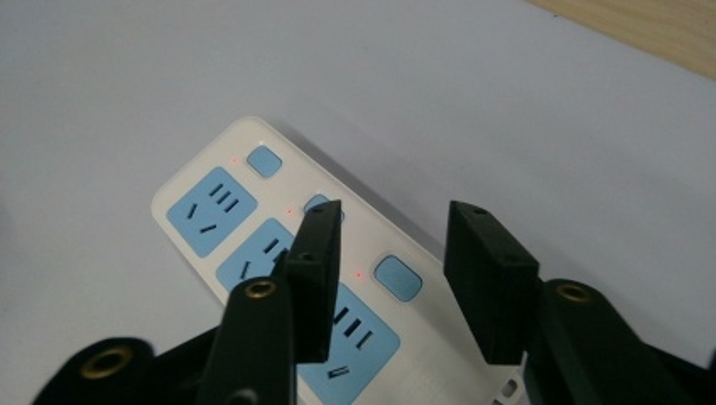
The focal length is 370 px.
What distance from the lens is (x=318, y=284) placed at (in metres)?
0.07

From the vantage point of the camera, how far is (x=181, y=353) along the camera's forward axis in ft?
0.21

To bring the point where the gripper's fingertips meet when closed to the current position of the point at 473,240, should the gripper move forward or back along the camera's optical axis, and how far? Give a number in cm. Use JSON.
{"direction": "back", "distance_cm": 2.7}

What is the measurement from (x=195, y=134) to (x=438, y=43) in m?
0.16

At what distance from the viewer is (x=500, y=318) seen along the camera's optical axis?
74mm

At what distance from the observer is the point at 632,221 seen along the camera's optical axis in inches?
6.11

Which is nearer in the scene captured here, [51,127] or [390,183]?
[390,183]

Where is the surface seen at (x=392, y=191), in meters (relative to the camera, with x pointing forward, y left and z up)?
(0.184, -0.018, 0.006)

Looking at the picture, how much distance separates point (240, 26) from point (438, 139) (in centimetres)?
16.9

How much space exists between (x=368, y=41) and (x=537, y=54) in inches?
3.84

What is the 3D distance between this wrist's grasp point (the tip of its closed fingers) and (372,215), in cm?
3.8

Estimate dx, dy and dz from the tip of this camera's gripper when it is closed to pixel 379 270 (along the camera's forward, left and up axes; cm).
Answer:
(2.6, 0.1, -1.7)

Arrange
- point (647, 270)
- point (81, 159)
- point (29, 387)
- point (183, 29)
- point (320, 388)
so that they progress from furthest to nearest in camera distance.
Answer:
point (183, 29) > point (81, 159) > point (29, 387) > point (647, 270) > point (320, 388)

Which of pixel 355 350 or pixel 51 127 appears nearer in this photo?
pixel 355 350

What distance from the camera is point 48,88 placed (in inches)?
10.74

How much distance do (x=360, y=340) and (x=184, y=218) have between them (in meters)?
0.10

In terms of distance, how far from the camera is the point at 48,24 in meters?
0.31

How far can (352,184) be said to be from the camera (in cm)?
19.0

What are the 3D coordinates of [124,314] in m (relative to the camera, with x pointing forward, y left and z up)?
(0.185, 0.118, -0.057)

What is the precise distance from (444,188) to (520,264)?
0.361 feet

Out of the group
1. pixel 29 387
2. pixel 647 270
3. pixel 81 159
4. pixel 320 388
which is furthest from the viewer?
pixel 81 159

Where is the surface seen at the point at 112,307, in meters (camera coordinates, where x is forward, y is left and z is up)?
(0.188, 0.126, -0.054)

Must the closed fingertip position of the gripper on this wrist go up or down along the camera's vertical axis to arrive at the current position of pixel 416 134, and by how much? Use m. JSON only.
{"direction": "up", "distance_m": 0.045}

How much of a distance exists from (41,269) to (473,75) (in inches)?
10.51

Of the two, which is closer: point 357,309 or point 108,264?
point 357,309

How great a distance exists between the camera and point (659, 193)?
6.20 inches

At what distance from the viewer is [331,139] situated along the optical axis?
0.20 meters
